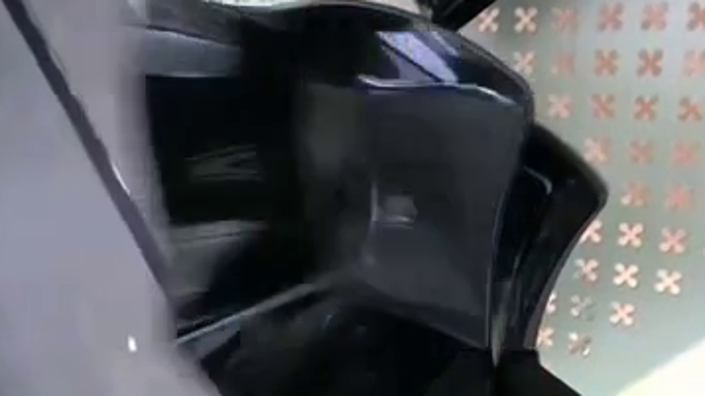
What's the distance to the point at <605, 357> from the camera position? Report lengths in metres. 0.182
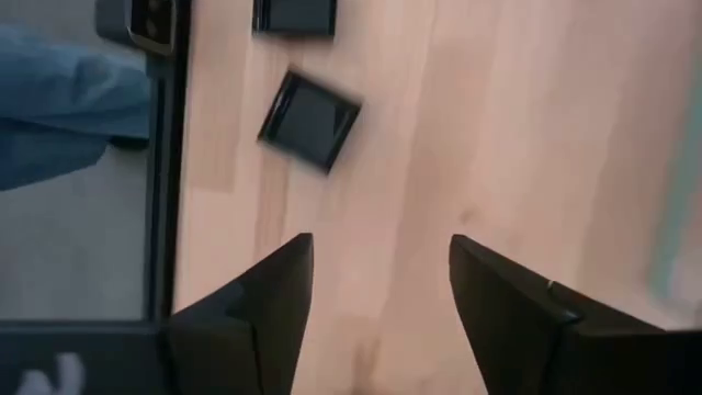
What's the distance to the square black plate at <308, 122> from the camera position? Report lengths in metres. 0.279
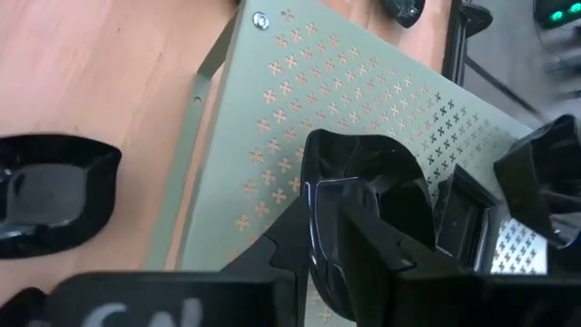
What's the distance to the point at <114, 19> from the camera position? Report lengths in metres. 0.255
